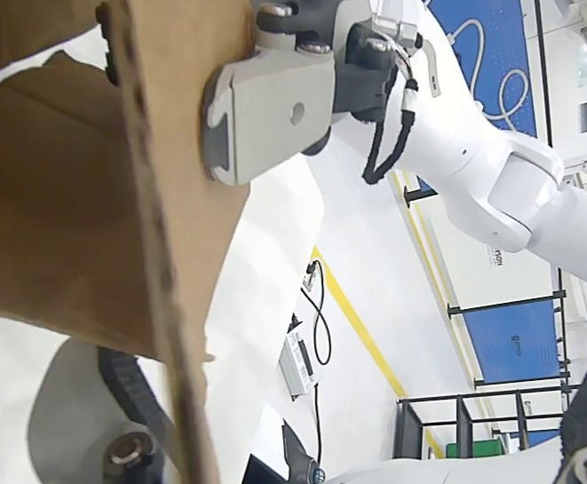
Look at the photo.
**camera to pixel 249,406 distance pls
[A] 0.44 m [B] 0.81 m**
A

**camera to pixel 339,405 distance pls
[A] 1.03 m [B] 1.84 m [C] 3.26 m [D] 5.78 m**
B

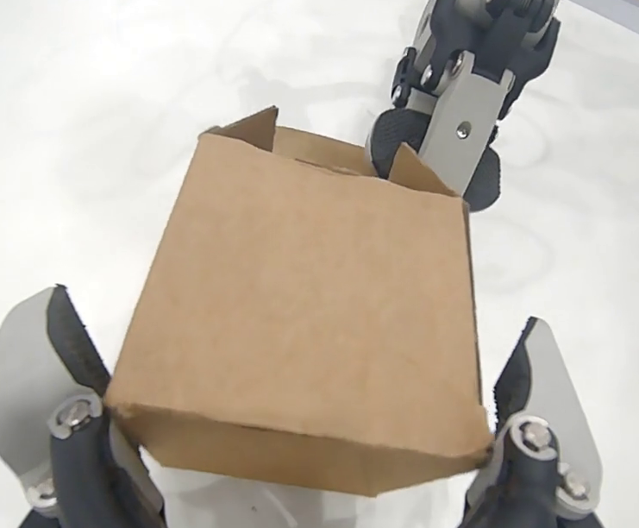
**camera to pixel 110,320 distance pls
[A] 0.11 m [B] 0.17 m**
B

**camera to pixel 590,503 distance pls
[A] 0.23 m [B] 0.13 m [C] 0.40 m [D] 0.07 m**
D

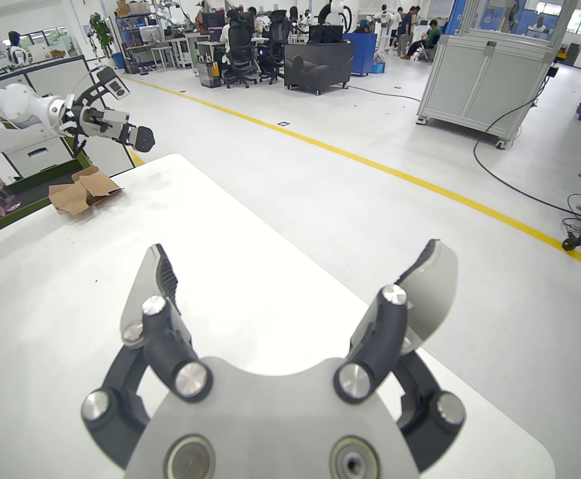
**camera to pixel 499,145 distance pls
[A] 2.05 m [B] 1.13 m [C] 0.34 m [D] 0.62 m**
A

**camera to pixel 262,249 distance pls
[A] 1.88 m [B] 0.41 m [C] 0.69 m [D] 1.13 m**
B

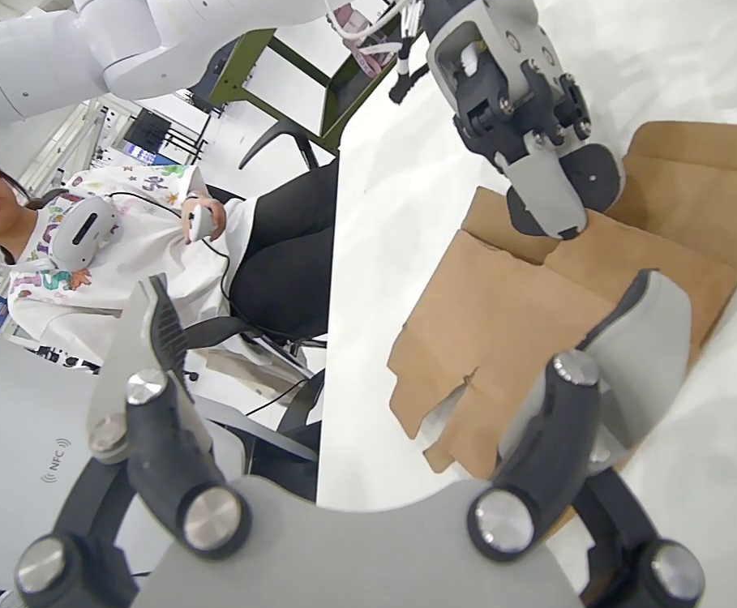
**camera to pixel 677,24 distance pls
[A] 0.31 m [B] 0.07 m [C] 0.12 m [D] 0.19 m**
D

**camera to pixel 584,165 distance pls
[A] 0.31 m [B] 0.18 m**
B

